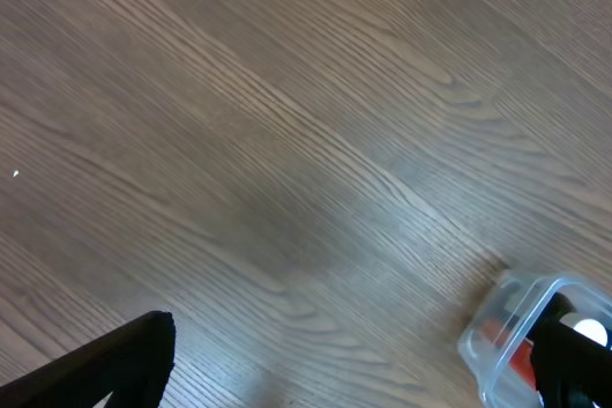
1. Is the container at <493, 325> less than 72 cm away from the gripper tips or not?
yes
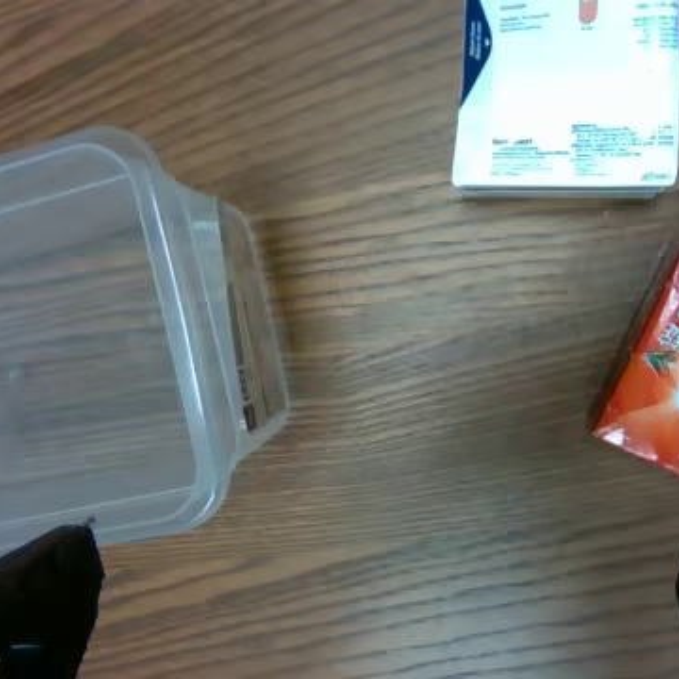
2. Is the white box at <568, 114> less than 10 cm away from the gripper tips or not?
no
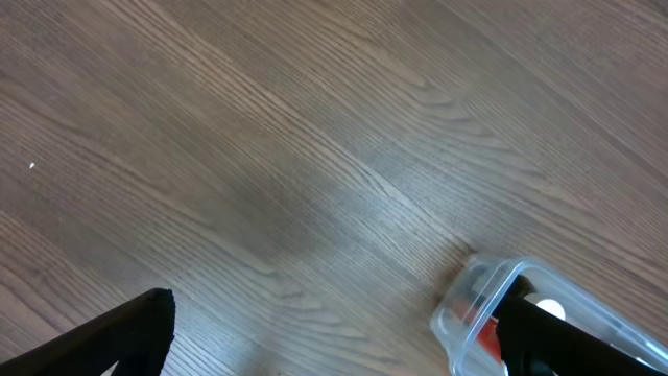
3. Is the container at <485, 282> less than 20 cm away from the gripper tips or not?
no
